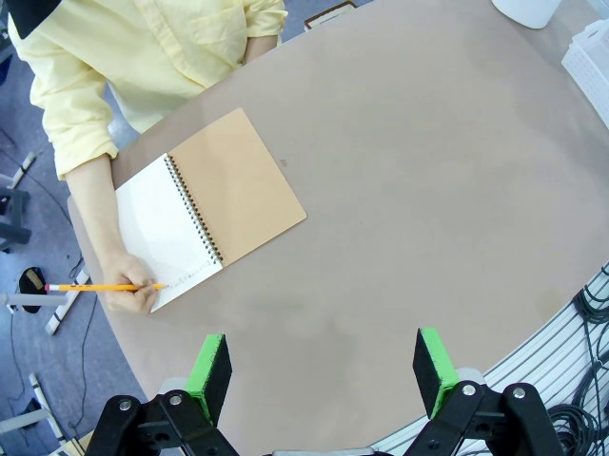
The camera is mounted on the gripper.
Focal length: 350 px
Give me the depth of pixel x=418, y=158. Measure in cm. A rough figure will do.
46 cm.
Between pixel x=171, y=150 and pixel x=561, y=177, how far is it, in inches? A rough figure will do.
25 in.
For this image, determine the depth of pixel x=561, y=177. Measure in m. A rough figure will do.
0.43 m.
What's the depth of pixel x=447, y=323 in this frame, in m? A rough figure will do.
0.43 m.
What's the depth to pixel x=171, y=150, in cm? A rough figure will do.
51 cm.
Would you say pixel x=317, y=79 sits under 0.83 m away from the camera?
Yep.
